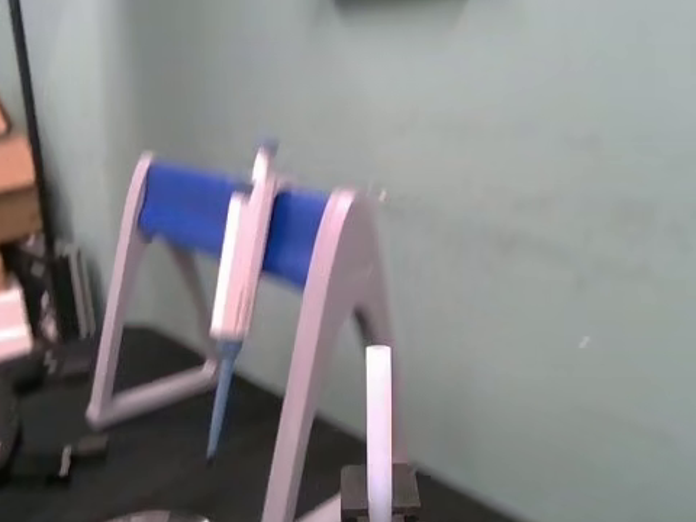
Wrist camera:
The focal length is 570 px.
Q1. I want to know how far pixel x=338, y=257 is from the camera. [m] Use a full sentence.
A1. In camera coordinates, pixel x=338, y=257 has a depth of 0.382 metres.

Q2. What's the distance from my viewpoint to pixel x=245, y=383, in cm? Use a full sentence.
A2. Seen from the camera, pixel x=245, y=383 lies at a depth of 68.1 centimetres.

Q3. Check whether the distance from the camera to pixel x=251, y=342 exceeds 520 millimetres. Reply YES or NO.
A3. YES

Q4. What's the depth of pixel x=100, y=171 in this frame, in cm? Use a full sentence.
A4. Along the camera's viewing axis, pixel x=100, y=171 is 146.3 centimetres out.

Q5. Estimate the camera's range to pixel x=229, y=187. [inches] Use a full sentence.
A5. From the viewpoint of this photo, pixel x=229, y=187 is 18.7 inches away.

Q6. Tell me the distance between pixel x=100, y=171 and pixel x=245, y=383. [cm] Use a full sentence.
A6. The Euclidean distance from pixel x=100, y=171 to pixel x=245, y=383 measures 100.7 centimetres.

